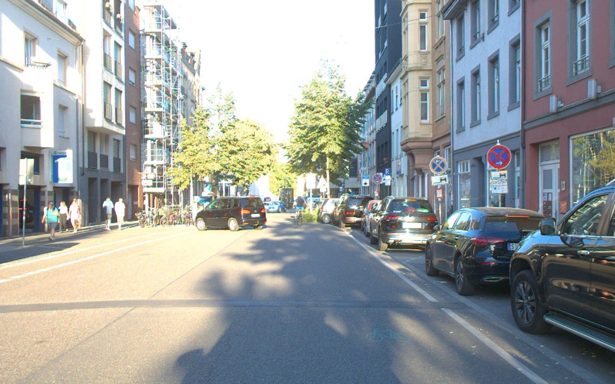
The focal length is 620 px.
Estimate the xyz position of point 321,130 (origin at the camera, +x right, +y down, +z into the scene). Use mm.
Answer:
(987, -4107, 43742)

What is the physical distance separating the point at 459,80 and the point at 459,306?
2013 centimetres

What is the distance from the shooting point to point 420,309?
890 centimetres

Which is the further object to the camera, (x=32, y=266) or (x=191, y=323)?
(x=32, y=266)

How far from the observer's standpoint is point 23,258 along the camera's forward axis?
1853cm

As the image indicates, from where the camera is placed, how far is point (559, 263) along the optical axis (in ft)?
22.1

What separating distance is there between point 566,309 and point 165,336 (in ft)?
14.4

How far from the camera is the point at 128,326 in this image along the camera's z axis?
7466 mm

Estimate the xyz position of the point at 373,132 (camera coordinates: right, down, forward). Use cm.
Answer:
(655, -565, 6149)

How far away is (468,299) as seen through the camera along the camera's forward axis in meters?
9.76

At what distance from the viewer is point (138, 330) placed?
7.30 m

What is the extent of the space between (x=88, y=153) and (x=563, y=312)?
3516 cm

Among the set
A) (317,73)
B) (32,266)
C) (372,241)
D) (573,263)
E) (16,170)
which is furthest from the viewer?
(317,73)

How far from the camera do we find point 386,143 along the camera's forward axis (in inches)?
2042

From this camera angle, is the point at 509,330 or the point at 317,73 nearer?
the point at 509,330

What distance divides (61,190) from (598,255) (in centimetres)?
3459

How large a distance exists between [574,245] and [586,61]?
10764 mm

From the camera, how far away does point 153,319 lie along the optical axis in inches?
310

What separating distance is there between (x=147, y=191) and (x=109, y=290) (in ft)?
131

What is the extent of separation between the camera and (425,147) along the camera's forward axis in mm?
33343

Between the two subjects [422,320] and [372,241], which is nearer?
[422,320]

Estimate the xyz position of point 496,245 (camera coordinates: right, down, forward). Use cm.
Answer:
(305, 82, 997)

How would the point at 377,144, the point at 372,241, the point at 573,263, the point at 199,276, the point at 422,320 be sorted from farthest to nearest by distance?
the point at 377,144, the point at 372,241, the point at 199,276, the point at 422,320, the point at 573,263
